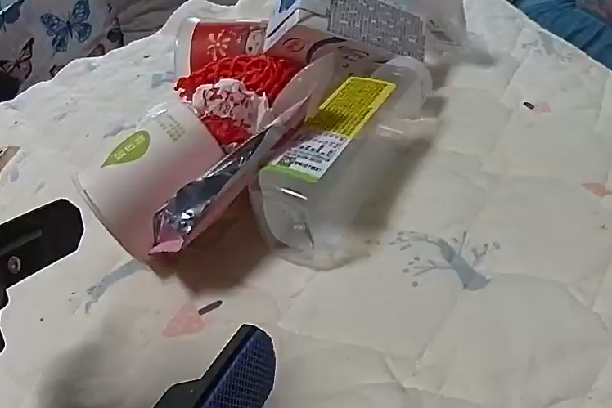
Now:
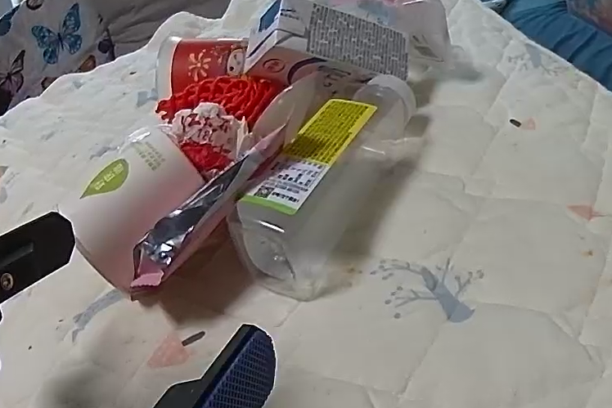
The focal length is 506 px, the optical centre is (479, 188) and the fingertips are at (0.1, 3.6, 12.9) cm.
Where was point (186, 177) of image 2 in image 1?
[207, 148]
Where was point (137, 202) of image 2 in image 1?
[158, 171]
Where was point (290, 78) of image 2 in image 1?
[310, 58]
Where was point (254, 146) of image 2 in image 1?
[276, 118]
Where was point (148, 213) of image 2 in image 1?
[169, 182]
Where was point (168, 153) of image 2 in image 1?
[190, 125]
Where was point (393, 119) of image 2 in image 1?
[411, 99]
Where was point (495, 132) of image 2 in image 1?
[510, 114]
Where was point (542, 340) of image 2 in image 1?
[558, 308]
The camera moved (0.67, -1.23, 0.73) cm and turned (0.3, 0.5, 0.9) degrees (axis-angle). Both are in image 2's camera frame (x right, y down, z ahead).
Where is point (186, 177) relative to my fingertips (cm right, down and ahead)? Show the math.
In image 1: (207, 148)
Lens distortion: too large to triangulate
Depth by eye: about 25.0 cm
Right of the camera: about -16.5 cm
Down from the camera: about -0.6 cm
Offset = (right, down, depth) - fingertips = (-16.5, -0.6, 25.0) - (0.1, 3.6, 12.9) = (-16.6, -4.2, 12.1) cm
Between the fingers? no
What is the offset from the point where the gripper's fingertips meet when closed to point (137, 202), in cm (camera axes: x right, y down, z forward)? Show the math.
In image 1: (158, 171)
Lens distortion: too large to triangulate
Depth by eye: about 22.9 cm
Right of the camera: about -18.6 cm
Down from the camera: about 0.8 cm
Offset = (right, down, depth) - fingertips = (-18.6, 0.8, 22.9) - (0.1, 3.6, 12.9) = (-18.7, -2.8, 10.0) cm
Between the fingers? no
